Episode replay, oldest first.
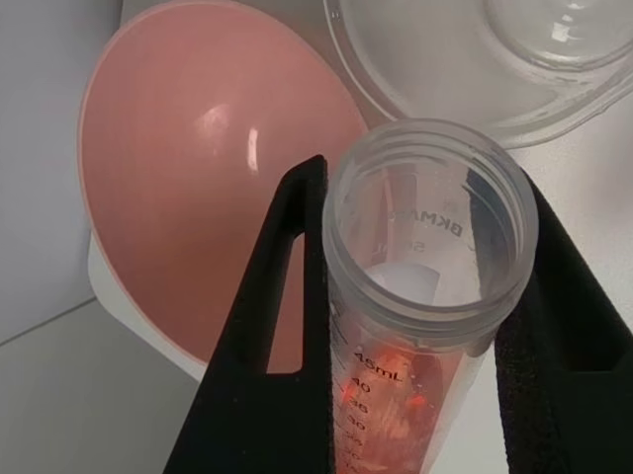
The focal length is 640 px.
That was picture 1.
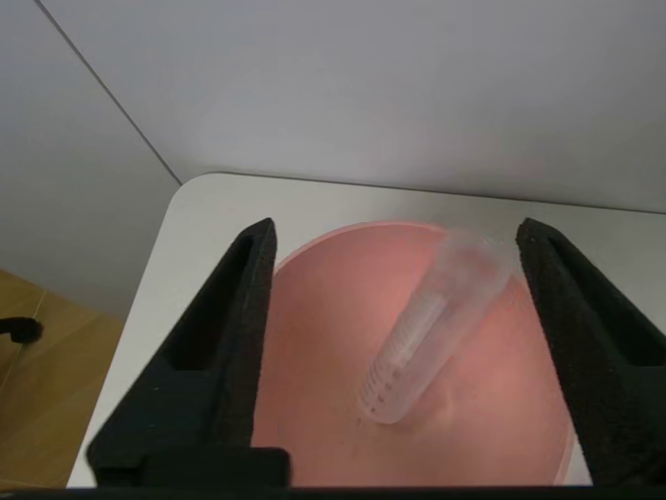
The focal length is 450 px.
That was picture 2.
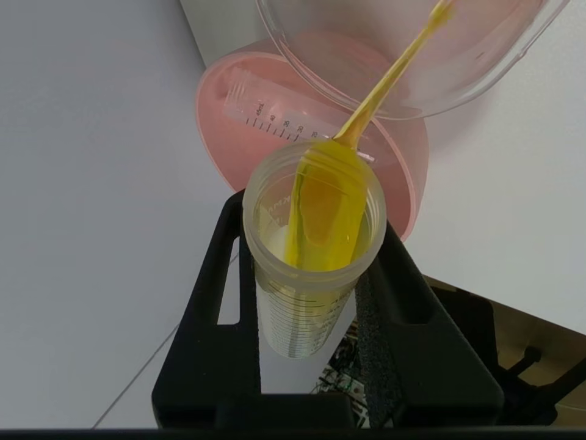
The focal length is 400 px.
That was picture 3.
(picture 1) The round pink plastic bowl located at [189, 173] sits 30.4 centimetres from the camera.
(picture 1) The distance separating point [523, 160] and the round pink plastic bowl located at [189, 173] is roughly 15.3 centimetres.
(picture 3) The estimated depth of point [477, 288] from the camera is 34.9 centimetres.
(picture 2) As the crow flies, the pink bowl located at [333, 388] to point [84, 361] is 103.5 centimetres.
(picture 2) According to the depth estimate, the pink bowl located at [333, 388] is 25.0 centimetres from the camera.
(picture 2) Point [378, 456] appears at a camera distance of 23.1 centimetres.
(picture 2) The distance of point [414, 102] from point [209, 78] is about 11.1 centimetres.
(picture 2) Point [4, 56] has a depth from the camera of 25.5 centimetres.
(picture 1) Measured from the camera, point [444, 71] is 25.5 centimetres away.
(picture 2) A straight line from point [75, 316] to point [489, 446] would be 117.1 centimetres long.
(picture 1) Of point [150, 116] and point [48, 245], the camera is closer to point [150, 116].
